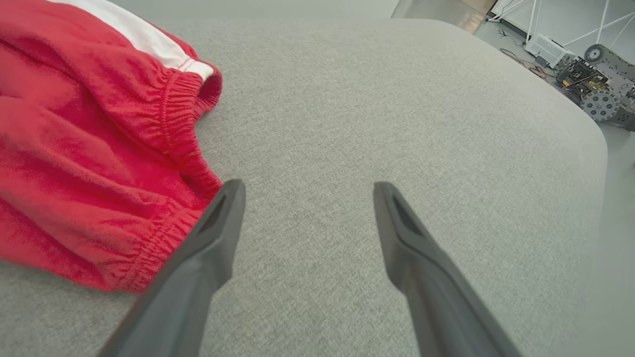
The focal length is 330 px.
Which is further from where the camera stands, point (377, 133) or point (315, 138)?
point (377, 133)

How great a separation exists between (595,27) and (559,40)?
0.265m

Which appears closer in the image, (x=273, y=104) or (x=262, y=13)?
(x=273, y=104)

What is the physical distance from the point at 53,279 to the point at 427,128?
0.327 meters

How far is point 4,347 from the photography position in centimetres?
12.4

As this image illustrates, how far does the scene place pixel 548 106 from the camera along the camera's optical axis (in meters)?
0.592

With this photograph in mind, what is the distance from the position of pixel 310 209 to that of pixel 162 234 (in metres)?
0.104

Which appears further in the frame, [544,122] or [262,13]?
[262,13]

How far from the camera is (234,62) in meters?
0.305

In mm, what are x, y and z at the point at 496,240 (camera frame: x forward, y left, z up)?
(273, -142, -50)

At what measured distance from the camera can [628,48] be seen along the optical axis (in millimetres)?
2614

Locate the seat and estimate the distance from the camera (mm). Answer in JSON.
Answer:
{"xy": [371, 89], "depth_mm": 362}

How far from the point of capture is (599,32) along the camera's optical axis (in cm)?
271.0

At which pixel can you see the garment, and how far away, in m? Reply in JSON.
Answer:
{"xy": [46, 143], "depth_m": 0.122}

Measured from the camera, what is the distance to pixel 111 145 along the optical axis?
14.6 centimetres

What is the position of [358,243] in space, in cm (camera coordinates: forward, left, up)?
(21.4, -2.6, -4.1)

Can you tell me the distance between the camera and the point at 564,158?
463 mm

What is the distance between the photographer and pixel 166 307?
0.218ft

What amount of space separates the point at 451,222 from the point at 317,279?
5.17 inches
